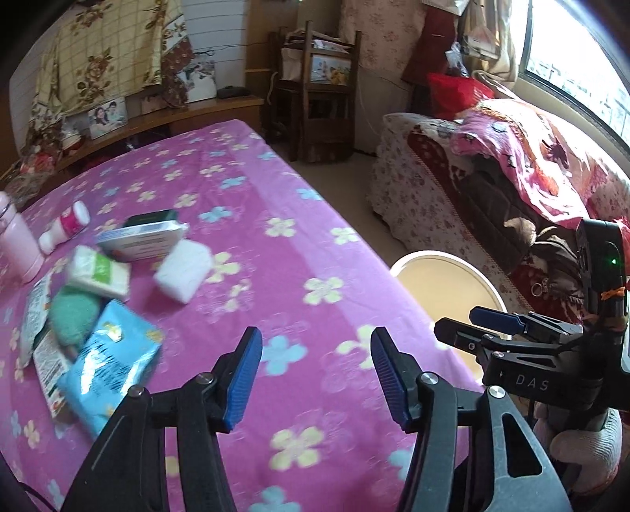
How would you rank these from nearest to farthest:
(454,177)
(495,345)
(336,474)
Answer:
(495,345)
(336,474)
(454,177)

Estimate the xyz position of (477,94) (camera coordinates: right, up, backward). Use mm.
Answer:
(648, 700, -599)

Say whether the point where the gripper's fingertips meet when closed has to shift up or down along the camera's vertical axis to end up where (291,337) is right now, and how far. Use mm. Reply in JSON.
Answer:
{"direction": "down", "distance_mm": 24}

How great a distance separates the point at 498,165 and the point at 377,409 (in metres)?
0.643

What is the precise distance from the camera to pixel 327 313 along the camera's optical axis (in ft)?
0.740

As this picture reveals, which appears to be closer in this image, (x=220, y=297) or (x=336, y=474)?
(x=336, y=474)

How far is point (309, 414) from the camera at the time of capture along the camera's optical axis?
16.3 cm

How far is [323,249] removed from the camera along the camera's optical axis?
0.281 m

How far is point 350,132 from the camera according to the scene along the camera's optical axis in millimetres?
1320

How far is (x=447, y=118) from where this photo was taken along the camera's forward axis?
28.39 inches

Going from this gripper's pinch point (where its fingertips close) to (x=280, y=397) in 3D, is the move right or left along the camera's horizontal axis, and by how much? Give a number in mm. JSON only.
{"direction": "left", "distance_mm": 27}

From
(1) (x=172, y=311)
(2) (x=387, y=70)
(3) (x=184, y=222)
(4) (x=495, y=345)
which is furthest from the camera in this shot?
(2) (x=387, y=70)

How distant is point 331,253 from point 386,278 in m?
0.069

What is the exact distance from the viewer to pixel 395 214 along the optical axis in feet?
3.024

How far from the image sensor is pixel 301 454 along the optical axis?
0.464 ft

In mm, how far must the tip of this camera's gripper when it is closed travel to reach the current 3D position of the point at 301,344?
79

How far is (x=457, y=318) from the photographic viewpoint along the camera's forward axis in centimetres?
46.7

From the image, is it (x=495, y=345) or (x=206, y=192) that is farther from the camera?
(x=206, y=192)

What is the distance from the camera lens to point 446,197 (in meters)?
0.641

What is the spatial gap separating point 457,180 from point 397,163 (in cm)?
28.2

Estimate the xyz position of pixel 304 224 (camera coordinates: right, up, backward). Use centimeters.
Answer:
(-1.3, 5.9, -30.7)

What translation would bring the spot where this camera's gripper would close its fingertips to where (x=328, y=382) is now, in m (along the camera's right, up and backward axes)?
(0.012, -0.056, -0.052)

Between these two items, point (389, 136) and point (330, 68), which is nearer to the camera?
point (389, 136)

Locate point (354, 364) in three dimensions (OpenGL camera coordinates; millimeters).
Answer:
(34, -80, -195)

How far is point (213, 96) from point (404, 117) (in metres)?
1.207

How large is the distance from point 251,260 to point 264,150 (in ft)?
1.069

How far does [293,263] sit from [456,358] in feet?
0.664
